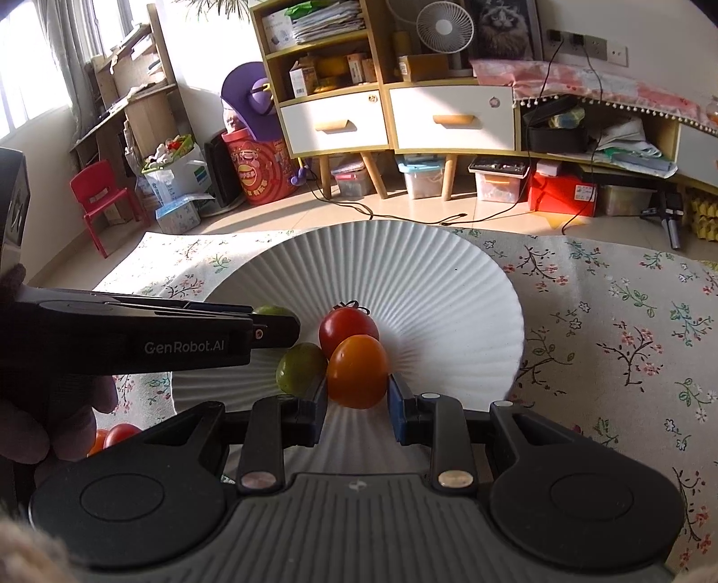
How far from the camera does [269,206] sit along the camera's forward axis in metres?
1.227

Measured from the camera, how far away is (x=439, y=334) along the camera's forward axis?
182mm

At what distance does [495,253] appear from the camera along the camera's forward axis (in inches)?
9.62

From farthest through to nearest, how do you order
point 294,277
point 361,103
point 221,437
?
1. point 361,103
2. point 294,277
3. point 221,437

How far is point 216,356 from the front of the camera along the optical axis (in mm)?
108

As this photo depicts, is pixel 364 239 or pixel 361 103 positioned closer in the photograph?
pixel 364 239

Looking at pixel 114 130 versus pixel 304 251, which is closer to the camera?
pixel 304 251

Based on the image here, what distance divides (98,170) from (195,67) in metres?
0.792

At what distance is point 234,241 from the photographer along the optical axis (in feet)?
1.165

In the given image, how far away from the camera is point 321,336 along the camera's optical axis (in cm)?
18.3

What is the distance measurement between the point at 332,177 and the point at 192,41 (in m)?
1.009

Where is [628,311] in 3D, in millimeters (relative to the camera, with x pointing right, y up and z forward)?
(185, -4, 172)

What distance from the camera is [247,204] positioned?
1295 millimetres

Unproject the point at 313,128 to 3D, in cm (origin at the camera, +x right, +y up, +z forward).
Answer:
(-13.5, 55.5, 94.4)

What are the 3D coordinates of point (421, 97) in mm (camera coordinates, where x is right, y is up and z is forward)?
(175, 558, 765)

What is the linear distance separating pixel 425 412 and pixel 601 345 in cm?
14.4

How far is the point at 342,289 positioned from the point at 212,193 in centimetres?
142.0

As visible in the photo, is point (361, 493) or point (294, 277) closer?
point (361, 493)

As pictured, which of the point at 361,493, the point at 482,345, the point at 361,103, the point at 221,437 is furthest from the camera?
the point at 361,103

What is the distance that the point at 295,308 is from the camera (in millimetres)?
228

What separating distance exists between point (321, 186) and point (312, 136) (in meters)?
0.211

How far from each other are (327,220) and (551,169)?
2.300 feet

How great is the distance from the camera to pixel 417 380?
0.165 meters
